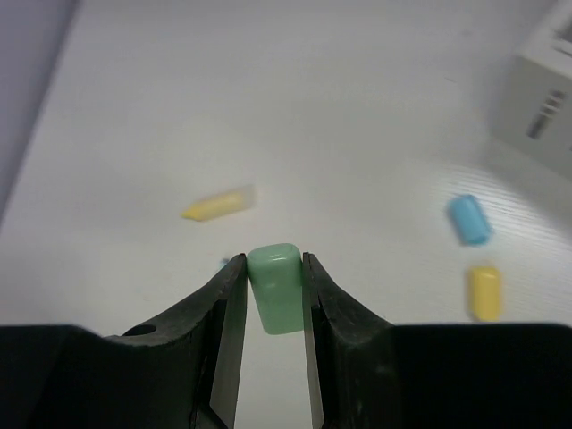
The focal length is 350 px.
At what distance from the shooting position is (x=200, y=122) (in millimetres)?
436

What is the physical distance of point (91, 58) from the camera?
529mm

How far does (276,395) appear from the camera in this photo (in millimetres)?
350

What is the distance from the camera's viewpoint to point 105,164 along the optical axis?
0.484m

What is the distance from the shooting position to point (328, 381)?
5.2 centimetres

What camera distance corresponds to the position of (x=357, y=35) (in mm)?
377

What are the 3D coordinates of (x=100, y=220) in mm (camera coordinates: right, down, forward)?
(-251, 4, 471)

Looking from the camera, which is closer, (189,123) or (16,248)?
(189,123)

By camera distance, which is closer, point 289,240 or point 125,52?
point 289,240

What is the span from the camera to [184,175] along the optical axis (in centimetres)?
43.2

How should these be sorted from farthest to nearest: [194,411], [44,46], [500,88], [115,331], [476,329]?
[44,46] → [115,331] → [500,88] → [194,411] → [476,329]

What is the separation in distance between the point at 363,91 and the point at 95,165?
14.71 inches

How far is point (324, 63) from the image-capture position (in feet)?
1.269

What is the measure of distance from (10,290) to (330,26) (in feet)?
1.879

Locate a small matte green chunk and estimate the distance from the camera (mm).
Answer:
(276,290), 147 mm

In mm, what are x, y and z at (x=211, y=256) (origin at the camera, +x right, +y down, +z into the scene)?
(-87, 44, 401)

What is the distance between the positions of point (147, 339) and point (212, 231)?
0.347 m

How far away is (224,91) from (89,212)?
0.249 meters
